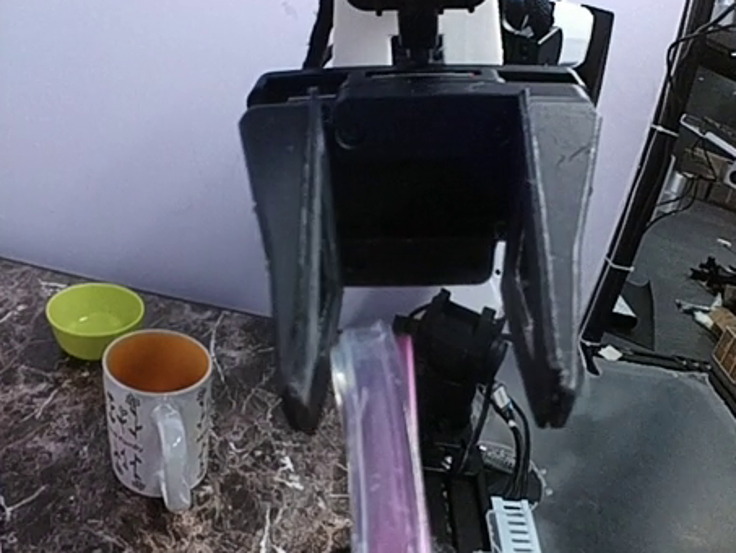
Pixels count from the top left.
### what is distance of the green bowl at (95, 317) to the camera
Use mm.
About 603 mm.

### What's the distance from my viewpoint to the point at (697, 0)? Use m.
About 0.577 m.

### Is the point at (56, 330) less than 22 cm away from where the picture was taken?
Nope.

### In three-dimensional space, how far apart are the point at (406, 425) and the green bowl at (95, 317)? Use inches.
About 24.0 in.

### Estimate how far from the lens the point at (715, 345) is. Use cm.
About 287.7 cm.

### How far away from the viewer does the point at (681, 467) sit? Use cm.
About 58.9 cm.

